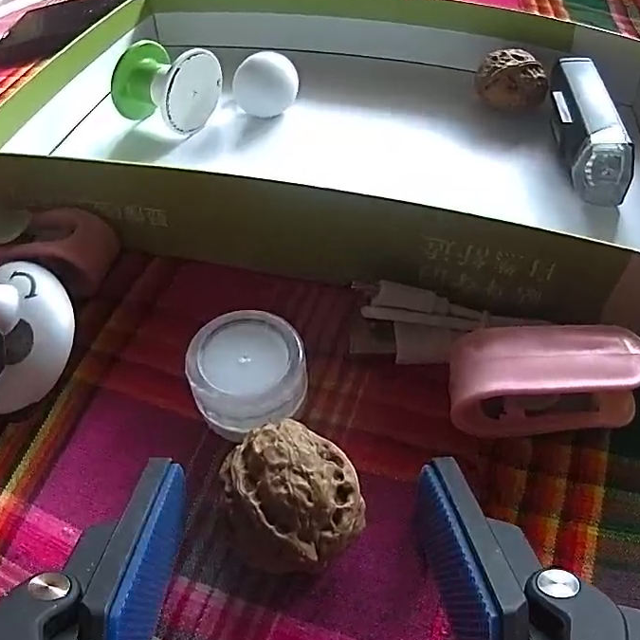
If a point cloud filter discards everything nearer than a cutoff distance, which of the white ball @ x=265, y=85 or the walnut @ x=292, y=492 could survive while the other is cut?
the white ball
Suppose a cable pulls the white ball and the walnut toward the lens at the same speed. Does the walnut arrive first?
yes
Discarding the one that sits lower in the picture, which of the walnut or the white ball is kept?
the white ball
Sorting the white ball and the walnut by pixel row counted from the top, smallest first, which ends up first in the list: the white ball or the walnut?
the white ball
